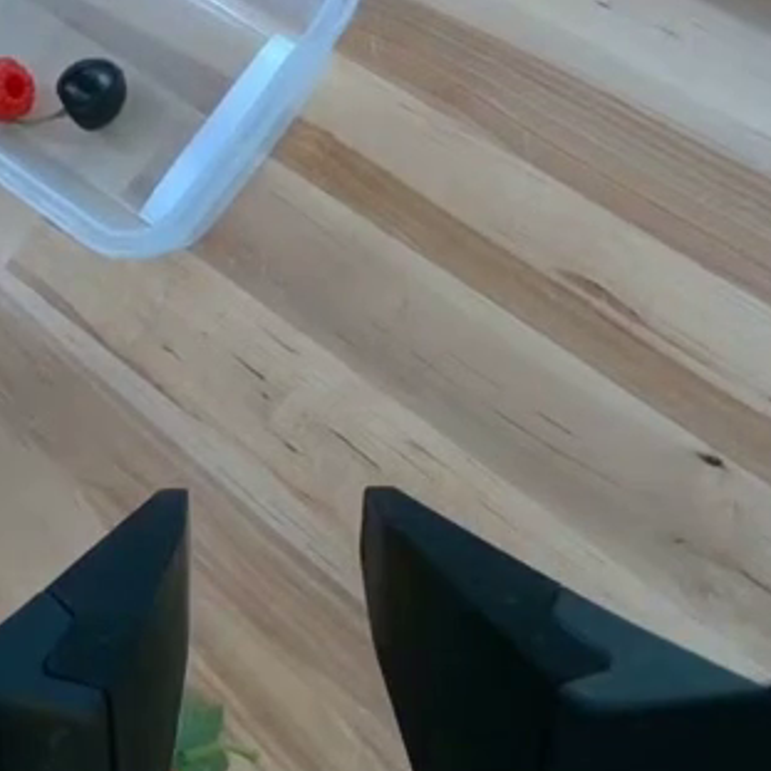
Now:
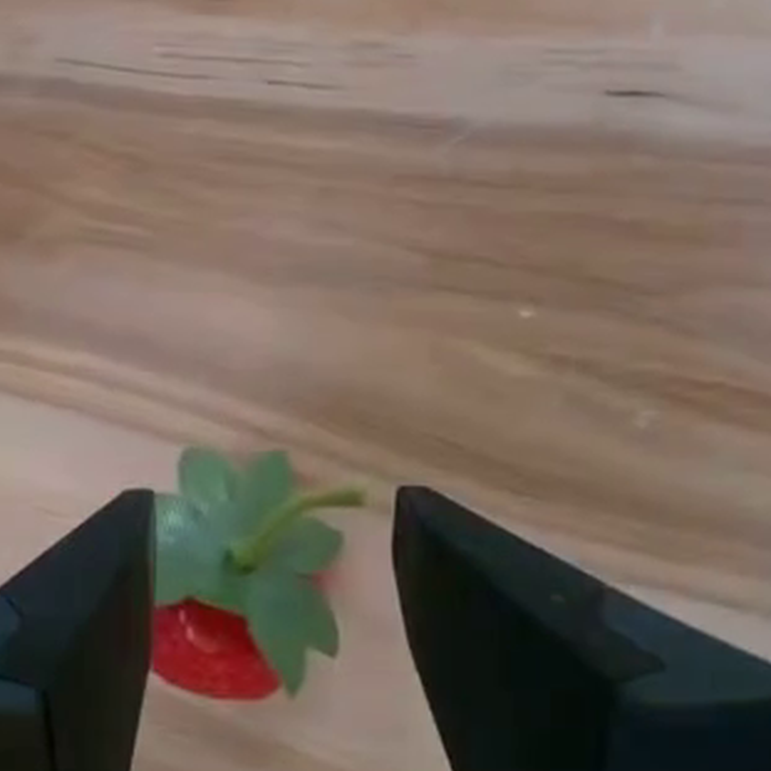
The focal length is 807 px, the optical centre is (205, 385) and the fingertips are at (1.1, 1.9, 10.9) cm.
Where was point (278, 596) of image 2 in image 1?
out of view
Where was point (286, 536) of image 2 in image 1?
[209, 756]
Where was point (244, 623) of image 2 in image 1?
out of view
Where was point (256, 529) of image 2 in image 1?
[199, 749]
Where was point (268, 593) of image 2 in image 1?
out of view
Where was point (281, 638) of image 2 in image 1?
out of view
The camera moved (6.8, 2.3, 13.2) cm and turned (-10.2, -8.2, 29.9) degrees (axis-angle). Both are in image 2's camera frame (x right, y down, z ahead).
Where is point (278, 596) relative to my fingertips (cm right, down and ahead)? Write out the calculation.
Match in image 1: out of view, so can't triangulate
Estimated depth: about 12.3 cm
Right of the camera = (x - centre x) * depth / focal length = (278 - 205) * 12.3 / 807 = 1.1 cm
Down from the camera = (y - centre y) * depth / focal length = (596 - 385) * 12.3 / 807 = 3.2 cm
From the fingertips = (right, down, depth) - fingertips = (1.1, 3.2, 12.3) - (1.1, 1.9, 10.9) = (0.0, 1.3, 1.4) cm
Between the fingers? maybe
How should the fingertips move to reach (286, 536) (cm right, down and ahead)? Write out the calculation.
Match in image 1: (209, 756)
Lens distortion: small
With the camera's turn undone = (209, 756) rotated by (10.2, 8.2, -29.9) degrees = (460, 529)
Shift in x = 460 - 286 = 174 px
Pixels from centre = 460 - 205 = 255 px
Depth = (focal length * move right - pixels from centre * move ahead) / shift = (807 * 6.8 - 255 * 13.2) / 174 = (5487.6 - 3366) / 174 = 2121.6 / 174 = 12.2 cm
Right of the camera = (x - centre x) * depth / focal length = (286 - 205) * 12.2 / 807 = 1.2 cm
Down from the camera = (y - centre y) * depth / focal length = (536 - 385) * 12.2 / 807 = 2.3 cm
From the fingertips = (right, down, depth) - fingertips = (1.2, 2.3, 12.2) - (1.1, 1.9, 10.9) = (0.1, 0.4, 1.3) cm
Between the fingers? maybe
